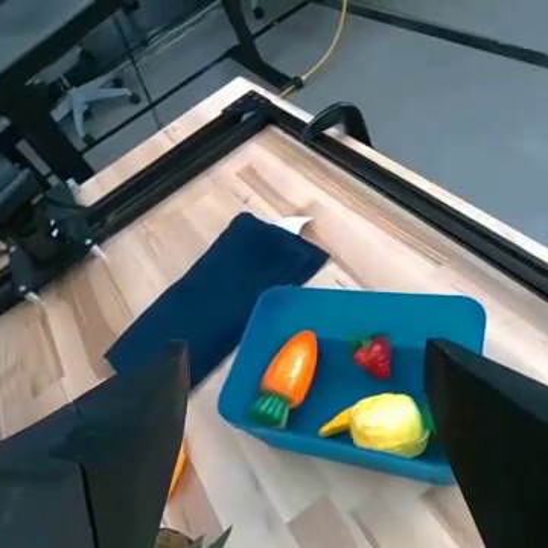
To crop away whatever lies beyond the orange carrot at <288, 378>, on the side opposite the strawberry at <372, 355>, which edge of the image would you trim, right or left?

left

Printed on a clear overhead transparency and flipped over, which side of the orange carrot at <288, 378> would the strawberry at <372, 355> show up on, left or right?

left

